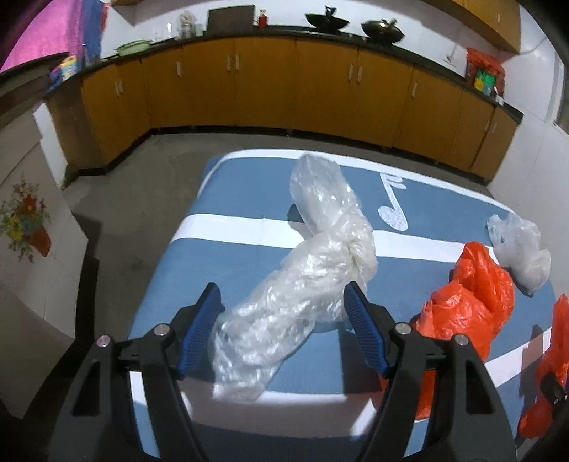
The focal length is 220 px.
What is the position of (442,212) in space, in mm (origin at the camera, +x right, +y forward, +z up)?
(191, 212, 25)

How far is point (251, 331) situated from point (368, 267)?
0.08m

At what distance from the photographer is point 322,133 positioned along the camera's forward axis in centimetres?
141.4

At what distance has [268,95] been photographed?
1.20 m

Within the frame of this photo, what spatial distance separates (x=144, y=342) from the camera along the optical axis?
61 millimetres

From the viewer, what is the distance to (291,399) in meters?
0.09

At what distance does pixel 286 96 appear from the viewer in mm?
1191

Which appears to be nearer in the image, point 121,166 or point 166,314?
point 166,314

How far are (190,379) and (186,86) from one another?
5.349 ft

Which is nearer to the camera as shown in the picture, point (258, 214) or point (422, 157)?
point (258, 214)

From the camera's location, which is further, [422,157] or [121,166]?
[422,157]

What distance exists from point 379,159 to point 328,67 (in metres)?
0.70

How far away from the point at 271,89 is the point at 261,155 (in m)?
1.21

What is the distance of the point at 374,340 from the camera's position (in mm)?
72

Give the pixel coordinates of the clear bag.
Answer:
(302, 284)

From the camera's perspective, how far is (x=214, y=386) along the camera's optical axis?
96mm

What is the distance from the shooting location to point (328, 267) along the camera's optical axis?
0.12 meters

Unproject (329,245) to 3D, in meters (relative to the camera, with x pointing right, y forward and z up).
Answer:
(0.027, 0.127, -0.008)
